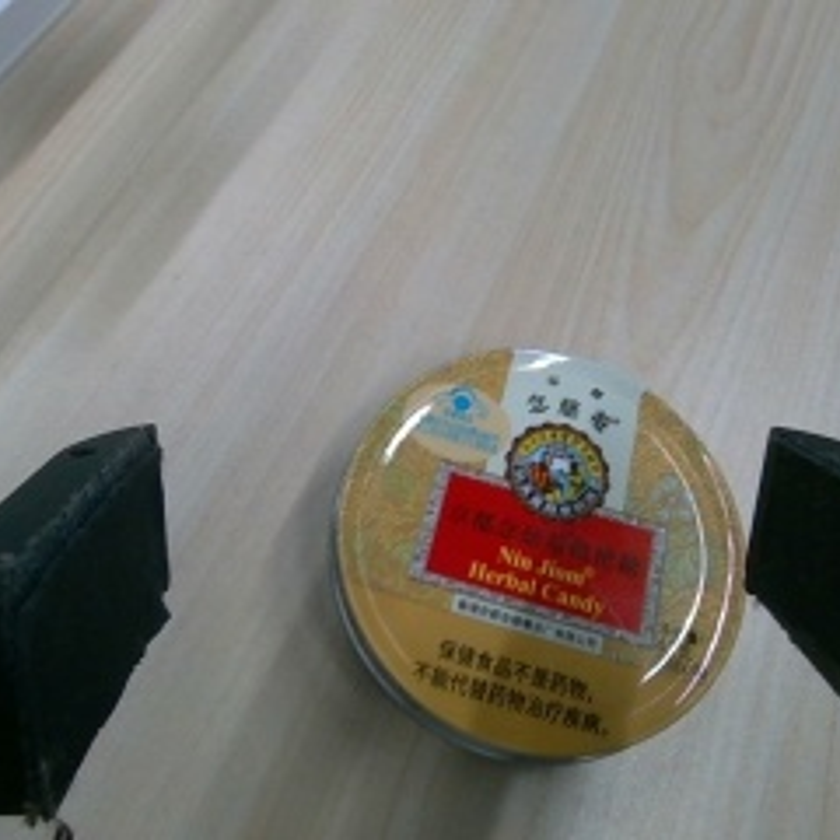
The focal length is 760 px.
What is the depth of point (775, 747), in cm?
14.0
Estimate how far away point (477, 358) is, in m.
0.138
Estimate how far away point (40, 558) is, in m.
0.068
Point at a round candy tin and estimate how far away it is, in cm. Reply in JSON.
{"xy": [537, 533], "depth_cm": 12.6}
